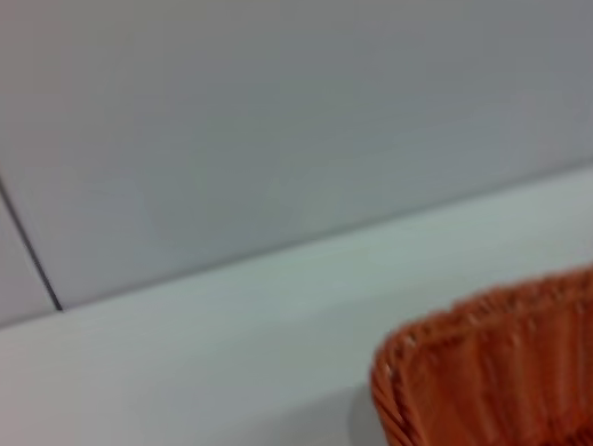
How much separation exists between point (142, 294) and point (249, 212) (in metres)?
0.10

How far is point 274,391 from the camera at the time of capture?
1.363 feet

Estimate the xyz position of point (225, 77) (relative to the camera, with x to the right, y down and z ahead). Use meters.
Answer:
(-0.040, -0.082, 0.392)

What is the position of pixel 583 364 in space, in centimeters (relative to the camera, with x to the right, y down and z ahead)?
(15.2, 7.5, 37.9)

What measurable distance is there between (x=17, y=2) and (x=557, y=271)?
1.183 feet

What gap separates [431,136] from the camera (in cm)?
47.8

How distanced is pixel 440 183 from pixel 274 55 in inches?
7.10

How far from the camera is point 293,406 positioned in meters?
0.41

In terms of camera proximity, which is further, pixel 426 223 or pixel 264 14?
pixel 426 223

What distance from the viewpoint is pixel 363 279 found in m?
0.48

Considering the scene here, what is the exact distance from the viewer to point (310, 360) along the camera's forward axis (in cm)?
43.0

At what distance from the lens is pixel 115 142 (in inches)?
15.57

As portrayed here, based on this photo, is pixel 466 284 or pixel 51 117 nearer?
pixel 51 117

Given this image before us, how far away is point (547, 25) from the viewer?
1.471ft

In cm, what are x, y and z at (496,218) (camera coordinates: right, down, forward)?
(14.5, -0.3, 51.2)

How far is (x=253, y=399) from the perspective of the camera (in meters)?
0.41

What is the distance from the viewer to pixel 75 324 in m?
0.46

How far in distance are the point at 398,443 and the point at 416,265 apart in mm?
187

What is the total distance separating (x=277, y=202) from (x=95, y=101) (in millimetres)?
145

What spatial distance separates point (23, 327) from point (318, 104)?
9.67 inches

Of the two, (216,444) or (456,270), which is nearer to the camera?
(216,444)
